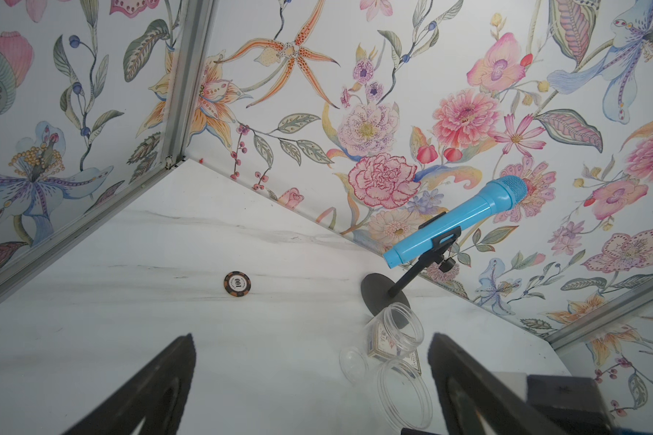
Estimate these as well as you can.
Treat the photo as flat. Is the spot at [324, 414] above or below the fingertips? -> In the photo, the spot at [324, 414] is below the fingertips.
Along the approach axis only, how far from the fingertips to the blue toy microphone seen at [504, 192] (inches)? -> Approximately 10.7 inches.
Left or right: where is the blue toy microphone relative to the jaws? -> Right, that's it.
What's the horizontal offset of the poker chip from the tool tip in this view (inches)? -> For the poker chip: 4.5 inches to the left.
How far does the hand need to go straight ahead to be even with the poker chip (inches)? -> It's 8.7 inches.
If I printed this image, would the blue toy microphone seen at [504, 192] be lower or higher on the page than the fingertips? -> The blue toy microphone seen at [504, 192] is higher in the image.
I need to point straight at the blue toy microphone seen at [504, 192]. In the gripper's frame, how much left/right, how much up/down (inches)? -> The gripper should go 11.2 inches to the right and 2.1 inches down.
